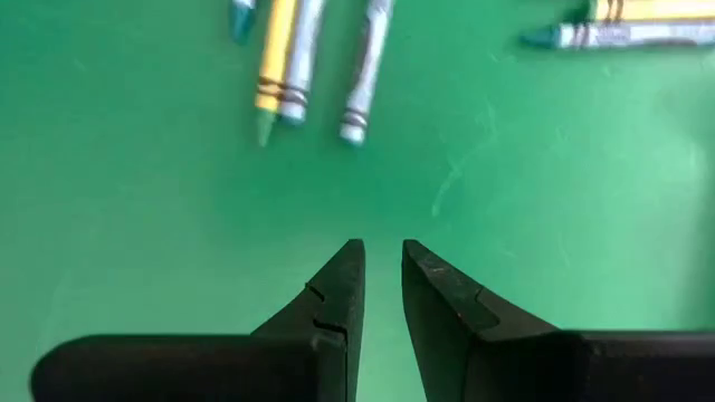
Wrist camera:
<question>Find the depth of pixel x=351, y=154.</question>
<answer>Approximately 5.8in</answer>
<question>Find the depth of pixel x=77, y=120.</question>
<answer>Approximately 5.5in</answer>
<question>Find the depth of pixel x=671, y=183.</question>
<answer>Approximately 6.2in</answer>
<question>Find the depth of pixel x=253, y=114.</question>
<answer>Approximately 5.7in</answer>
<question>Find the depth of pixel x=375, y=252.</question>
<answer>Approximately 6.1in</answer>
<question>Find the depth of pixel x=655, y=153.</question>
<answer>Approximately 6.1in</answer>
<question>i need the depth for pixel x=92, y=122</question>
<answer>Approximately 5.5in</answer>
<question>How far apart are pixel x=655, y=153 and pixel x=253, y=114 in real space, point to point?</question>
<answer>Approximately 6.8in</answer>
